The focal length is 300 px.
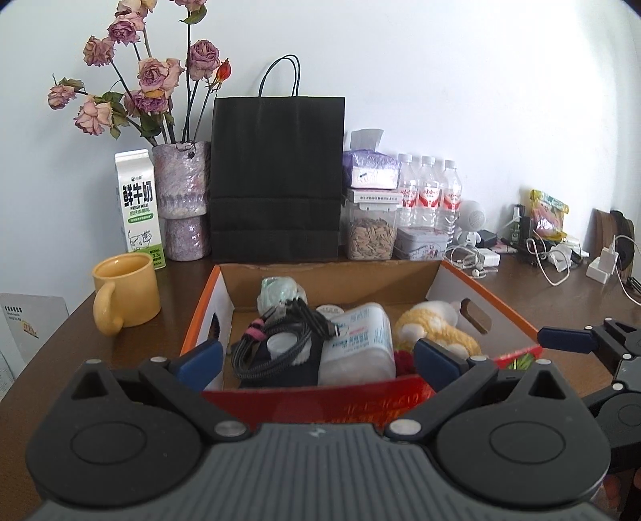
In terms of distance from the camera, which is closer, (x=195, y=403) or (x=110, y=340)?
(x=195, y=403)

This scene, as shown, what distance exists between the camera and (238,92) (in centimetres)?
55.9

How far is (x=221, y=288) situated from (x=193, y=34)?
59.5cm

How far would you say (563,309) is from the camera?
16.64 inches

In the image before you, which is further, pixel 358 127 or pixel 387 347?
pixel 358 127

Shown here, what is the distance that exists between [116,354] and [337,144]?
1.619ft

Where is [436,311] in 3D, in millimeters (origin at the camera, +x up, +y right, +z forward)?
(-50, 131, 314)

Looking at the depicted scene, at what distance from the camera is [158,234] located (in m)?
0.515

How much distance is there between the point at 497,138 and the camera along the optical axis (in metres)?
0.661

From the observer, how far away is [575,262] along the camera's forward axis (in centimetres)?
67.1

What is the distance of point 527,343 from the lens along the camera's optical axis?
0.809ft

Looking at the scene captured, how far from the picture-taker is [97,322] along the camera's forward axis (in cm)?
27.9

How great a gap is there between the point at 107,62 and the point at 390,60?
61.2 centimetres

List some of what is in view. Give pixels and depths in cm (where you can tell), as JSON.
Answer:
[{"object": "small round white tin", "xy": [331, 309]}, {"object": "black paper bag", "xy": [277, 180], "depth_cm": 54.4}, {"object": "white plastic bottle", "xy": [357, 345], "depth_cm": 25.0}, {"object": "metal tin", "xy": [421, 243], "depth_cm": 59.8}, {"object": "milk carton", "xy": [138, 209], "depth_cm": 47.0}, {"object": "tissue pack", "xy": [371, 170], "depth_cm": 53.3}]

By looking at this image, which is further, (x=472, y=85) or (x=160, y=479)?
(x=472, y=85)

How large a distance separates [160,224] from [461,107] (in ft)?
2.514

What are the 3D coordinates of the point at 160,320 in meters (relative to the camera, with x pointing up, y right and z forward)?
(-0.074, -0.218, 0.370)

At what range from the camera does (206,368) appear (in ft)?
0.374
